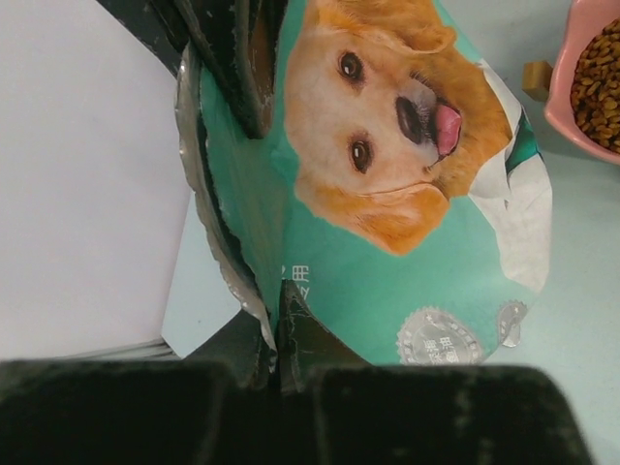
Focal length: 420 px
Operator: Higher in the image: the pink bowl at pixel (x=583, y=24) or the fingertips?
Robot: the pink bowl at pixel (x=583, y=24)
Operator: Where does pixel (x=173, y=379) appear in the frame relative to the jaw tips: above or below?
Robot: below
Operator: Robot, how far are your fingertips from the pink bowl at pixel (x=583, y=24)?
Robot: approximately 30.4 centimeters
